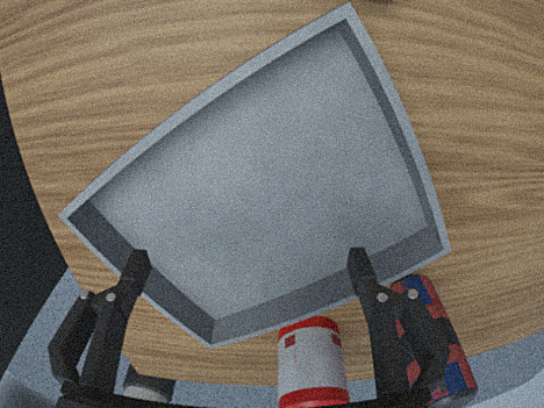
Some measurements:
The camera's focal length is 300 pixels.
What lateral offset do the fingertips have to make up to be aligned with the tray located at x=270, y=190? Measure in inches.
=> right: 0.5
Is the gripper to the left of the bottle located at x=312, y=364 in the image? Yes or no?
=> Yes
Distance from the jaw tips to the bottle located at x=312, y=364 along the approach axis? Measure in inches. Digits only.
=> 0.7
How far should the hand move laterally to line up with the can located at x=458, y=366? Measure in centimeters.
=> right: 15.6
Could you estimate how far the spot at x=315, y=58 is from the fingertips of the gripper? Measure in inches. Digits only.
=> 4.9
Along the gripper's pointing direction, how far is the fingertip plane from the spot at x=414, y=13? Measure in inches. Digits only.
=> 2.8
